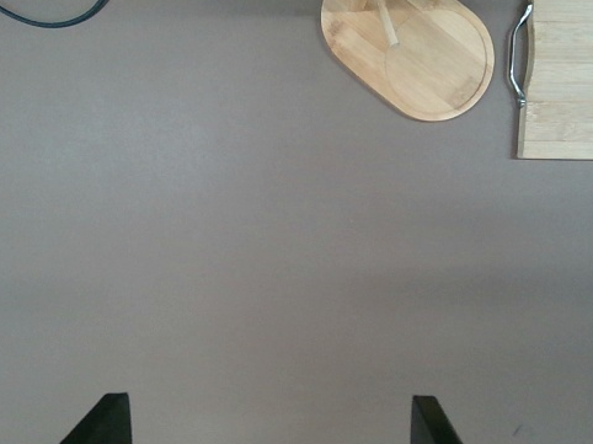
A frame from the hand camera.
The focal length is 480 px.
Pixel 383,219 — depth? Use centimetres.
The z-distance from the camera to pixel 383,219 is 59.6 cm.
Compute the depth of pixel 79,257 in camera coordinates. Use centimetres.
The distance between the lens and pixel 79,257 is 60.8 cm.
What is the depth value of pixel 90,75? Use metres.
From the lens, pixel 90,75 is about 0.585 m away.
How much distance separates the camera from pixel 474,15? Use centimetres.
Pixel 474,15 is at a depth of 56.1 cm.
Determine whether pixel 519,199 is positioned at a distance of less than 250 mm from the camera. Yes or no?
No
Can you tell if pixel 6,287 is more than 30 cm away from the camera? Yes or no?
Yes
